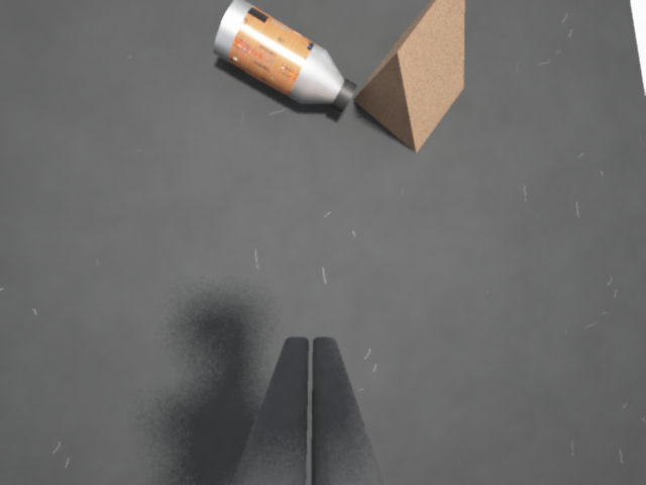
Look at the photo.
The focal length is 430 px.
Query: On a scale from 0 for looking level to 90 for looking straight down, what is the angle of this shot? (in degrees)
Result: 78 deg.
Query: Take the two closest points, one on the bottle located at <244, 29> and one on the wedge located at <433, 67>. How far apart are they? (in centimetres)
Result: 0.7cm.
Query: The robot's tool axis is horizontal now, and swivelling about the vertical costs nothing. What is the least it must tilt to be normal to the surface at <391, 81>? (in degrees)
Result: 0 deg.
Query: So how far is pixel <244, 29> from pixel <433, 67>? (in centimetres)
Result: 17.2cm.
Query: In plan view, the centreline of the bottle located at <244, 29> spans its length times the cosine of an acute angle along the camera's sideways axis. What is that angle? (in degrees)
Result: 27 deg.
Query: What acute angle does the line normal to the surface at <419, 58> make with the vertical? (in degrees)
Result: 55 deg.
